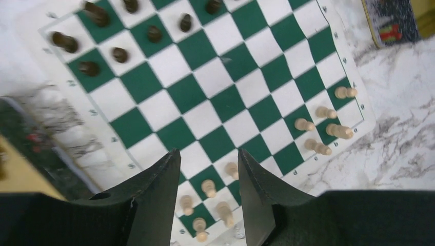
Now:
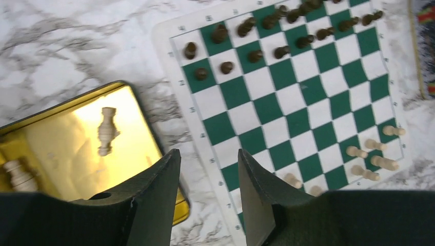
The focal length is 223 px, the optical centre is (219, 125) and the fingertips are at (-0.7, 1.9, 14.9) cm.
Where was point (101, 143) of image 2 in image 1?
out of view
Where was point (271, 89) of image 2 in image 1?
[186, 70]
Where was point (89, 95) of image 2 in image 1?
out of view
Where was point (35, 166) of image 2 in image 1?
out of view
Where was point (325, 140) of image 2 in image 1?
[266, 118]
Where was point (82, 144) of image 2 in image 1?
out of view
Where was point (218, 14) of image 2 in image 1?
out of view
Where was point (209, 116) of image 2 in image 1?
[115, 116]
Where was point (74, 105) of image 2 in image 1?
out of view
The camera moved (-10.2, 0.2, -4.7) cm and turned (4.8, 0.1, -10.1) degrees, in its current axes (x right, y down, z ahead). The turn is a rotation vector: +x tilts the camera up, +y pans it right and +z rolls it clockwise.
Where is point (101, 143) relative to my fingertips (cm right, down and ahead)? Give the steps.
Match in image 1: out of view, so can't triangulate
Estimated depth ≈ 26.3 cm
Right of the camera ≈ -14.1 cm
Down from the camera ≈ 2.2 cm
Offset = (right, down, depth) − fingertips = (-14.1, 2.2, 26.3) − (-0.7, 1.9, 14.9) = (-13.4, 0.3, 11.4) cm
Is that point where the fingertips would close? no
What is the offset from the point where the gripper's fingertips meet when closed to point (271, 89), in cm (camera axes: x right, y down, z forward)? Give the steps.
Match in image 1: (186, 70)
Lens distortion: small
Corrected for the turn = (186, 70) rotated by (-4.8, -0.1, 10.1) degrees = (195, 85)
Disparity in x = 195 − 271 = -76 px
Pixels from centre = 195 − 219 = -24 px
Depth = (focal length × move right − pixels from centre × move ahead) ÷ disparity = (223 × (-10.2) − (-24) × (-4.7)) ÷ (-76) = (-2274.6 − 112.8) ÷ (-76) = -2387.4 ÷ (-76) = 31.4 cm
Right of the camera = (x − centre x) × depth ÷ focal length = (271 − 219) × 31.4 ÷ 223 = 7.3 cm
Down from the camera = (y − centre y) × depth ÷ focal length = (89 − 125) × 31.4 ÷ 223 = -5.1 cm
Offset = (right, down, depth) − fingertips = (7.3, -5.1, 31.4) − (-0.7, 1.9, 14.9) = (8.0, -7.0, 16.5) cm
Is that point where the fingertips would close? no
